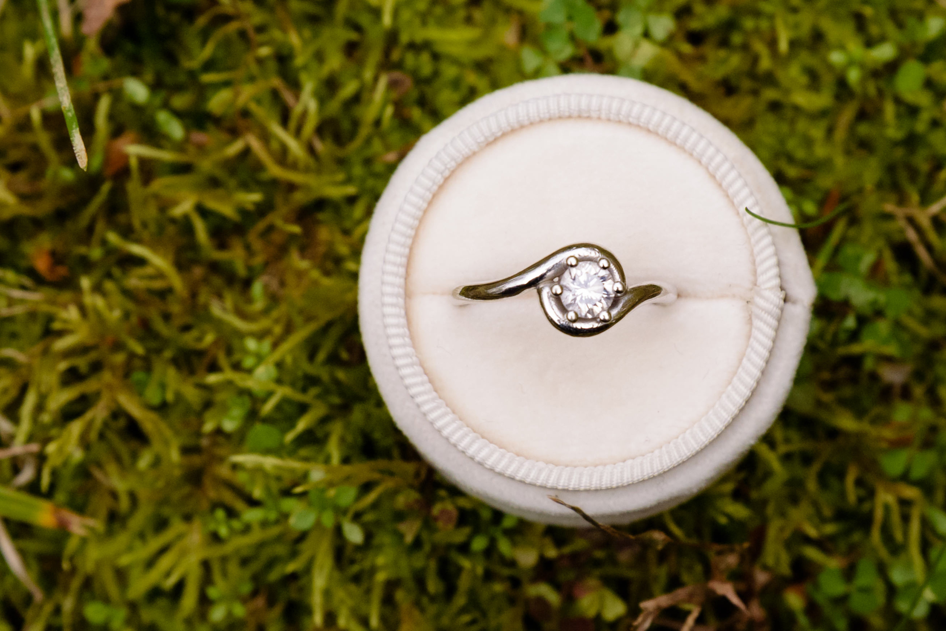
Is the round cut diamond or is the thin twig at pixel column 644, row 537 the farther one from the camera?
thin twig

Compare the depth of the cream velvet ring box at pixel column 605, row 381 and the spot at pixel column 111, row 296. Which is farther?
spot at pixel column 111, row 296

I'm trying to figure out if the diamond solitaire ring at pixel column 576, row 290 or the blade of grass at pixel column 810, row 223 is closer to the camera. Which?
diamond solitaire ring

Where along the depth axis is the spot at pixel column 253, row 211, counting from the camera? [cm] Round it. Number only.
13

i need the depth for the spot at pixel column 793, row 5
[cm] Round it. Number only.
13

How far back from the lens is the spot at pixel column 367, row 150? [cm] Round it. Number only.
13

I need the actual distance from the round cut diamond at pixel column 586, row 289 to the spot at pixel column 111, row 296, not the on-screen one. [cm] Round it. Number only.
7

